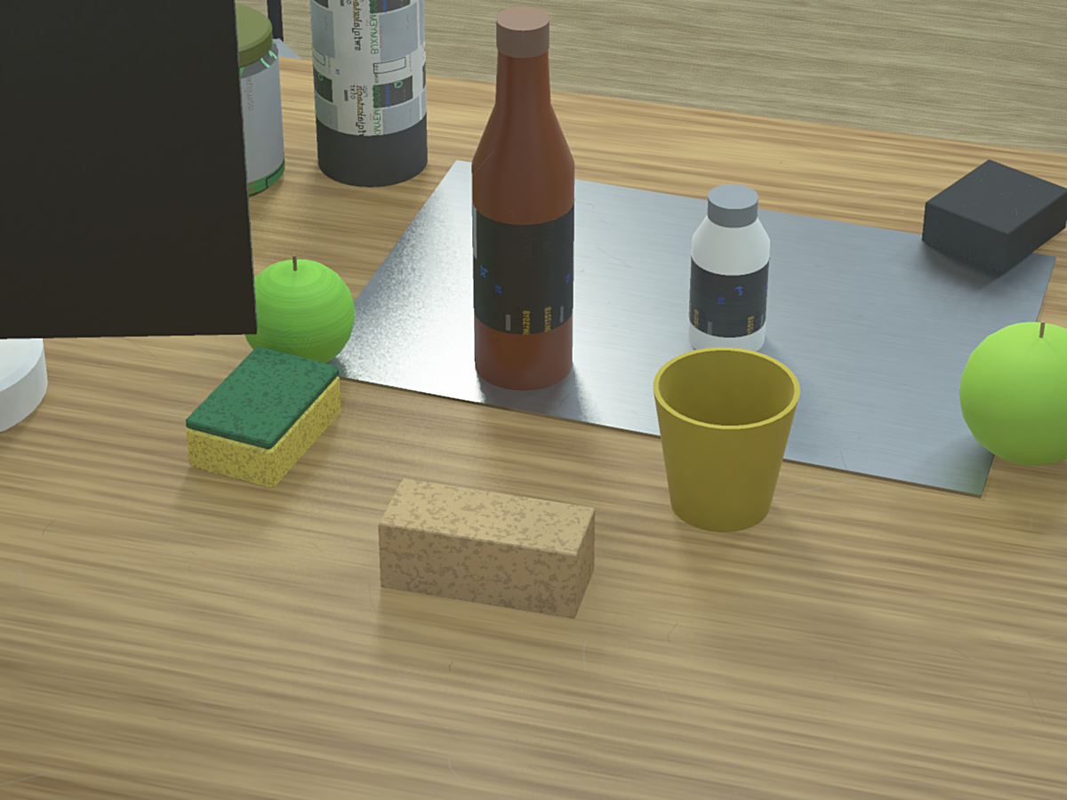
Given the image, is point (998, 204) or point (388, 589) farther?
point (998, 204)

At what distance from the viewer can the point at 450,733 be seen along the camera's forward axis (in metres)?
1.33

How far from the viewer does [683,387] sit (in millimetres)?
1480

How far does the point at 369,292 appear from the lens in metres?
1.67

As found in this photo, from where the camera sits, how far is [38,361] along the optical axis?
1.56 m

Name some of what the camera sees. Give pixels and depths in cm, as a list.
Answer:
- sponge (263, 417): 150.2 cm
- bottle (523, 219): 151.4 cm

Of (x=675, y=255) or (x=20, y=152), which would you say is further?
(x=675, y=255)

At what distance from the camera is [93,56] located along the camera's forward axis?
1284mm

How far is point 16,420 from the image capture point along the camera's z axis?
1.55 meters

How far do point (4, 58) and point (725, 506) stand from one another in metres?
0.46

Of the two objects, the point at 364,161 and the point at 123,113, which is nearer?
the point at 123,113

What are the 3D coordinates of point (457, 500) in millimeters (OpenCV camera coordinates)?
(-41, 54, 1419)

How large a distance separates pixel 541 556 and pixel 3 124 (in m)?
0.35

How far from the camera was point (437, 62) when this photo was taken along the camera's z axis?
373.1 centimetres

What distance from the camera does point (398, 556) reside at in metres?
1.41

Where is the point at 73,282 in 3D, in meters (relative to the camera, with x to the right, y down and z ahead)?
(-0.237, -0.061, 1.356)

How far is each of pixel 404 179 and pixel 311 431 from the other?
12.46 inches

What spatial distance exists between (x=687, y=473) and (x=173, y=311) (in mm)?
296
